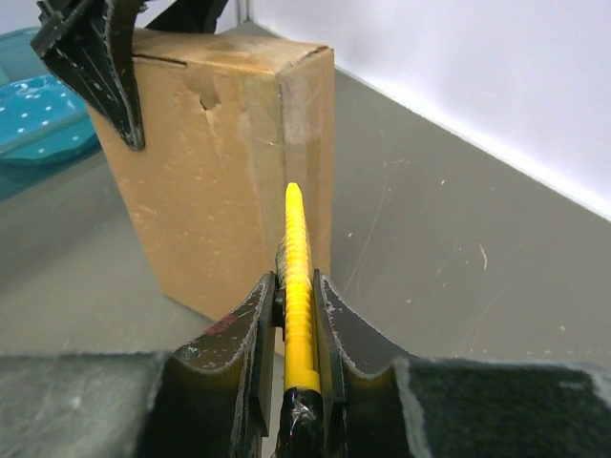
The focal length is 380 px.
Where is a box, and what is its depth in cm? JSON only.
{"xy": [239, 109], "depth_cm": 21.3}
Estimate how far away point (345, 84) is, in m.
0.71
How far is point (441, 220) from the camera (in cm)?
53.0
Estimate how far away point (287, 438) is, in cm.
8.6
